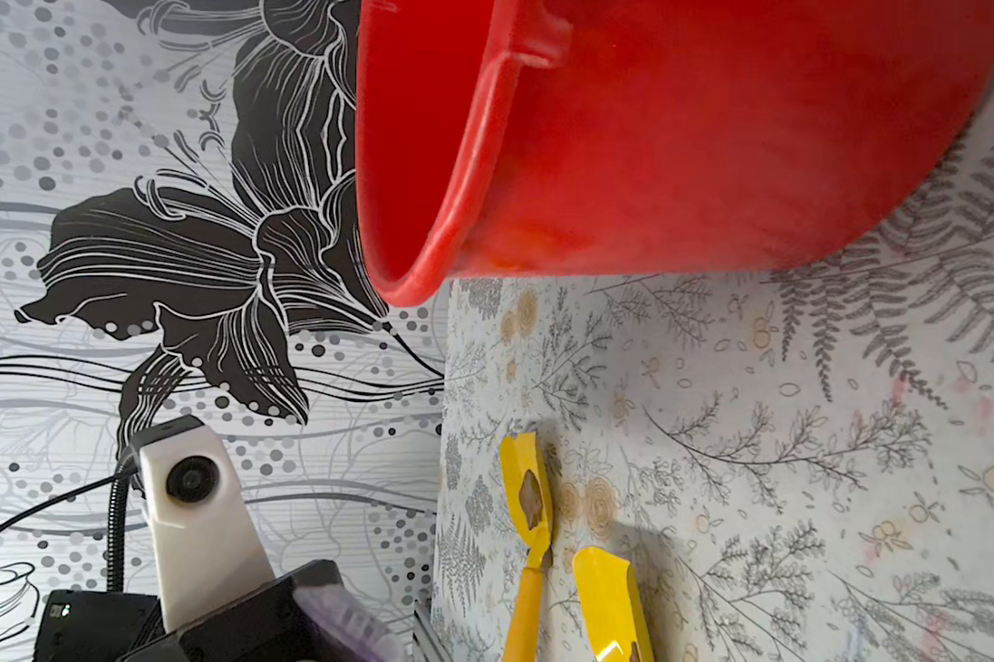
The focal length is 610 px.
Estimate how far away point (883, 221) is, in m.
0.231
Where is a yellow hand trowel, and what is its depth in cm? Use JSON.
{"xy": [522, 455], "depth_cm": 49.3}
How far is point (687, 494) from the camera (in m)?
0.330
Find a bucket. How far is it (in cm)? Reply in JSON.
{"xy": [679, 52], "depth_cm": 15.5}
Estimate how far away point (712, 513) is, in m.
0.313
